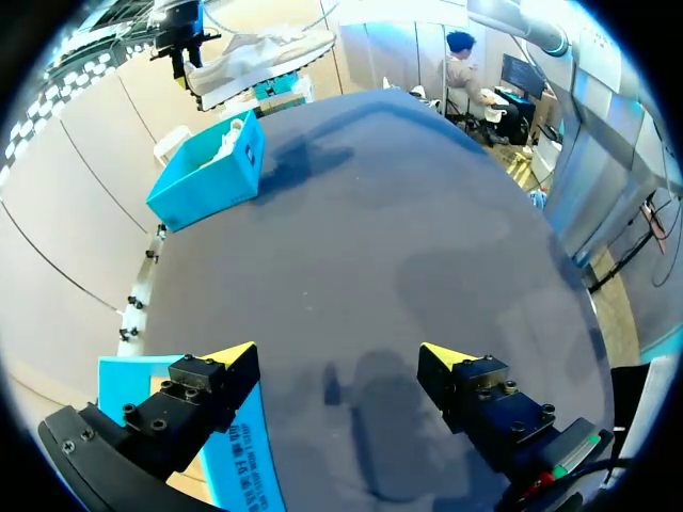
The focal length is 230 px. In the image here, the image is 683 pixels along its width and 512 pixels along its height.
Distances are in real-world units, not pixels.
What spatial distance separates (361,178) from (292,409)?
18.50 inches

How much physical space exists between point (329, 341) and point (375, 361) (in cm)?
7.2

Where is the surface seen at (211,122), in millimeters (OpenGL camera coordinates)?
(-1547, 1694, -2032)

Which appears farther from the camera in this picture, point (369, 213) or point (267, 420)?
point (369, 213)

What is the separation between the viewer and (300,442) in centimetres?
23.8

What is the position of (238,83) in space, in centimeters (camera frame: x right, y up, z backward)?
(-17.8, 31.5, -27.7)

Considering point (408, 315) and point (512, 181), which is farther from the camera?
point (512, 181)

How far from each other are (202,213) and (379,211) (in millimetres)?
454

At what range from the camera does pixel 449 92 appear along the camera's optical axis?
1474 mm

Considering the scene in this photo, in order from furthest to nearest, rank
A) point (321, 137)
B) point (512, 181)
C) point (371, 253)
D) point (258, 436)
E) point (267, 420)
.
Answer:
point (321, 137)
point (512, 181)
point (371, 253)
point (267, 420)
point (258, 436)

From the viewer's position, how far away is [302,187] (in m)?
0.51

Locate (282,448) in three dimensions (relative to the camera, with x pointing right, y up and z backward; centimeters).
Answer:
(-8.2, -26.9, -23.4)

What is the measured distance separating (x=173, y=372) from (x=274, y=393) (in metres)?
0.27

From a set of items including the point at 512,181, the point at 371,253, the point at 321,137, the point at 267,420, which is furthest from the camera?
the point at 321,137

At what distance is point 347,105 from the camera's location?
2.546 feet

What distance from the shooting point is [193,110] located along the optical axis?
1717 millimetres

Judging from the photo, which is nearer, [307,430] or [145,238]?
[307,430]

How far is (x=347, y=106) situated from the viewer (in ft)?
2.52

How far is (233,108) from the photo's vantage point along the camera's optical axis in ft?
4.56

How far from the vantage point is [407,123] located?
24.15 inches

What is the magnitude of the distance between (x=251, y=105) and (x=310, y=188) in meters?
1.51

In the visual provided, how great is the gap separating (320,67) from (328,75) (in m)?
0.12

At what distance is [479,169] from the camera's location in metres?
0.45
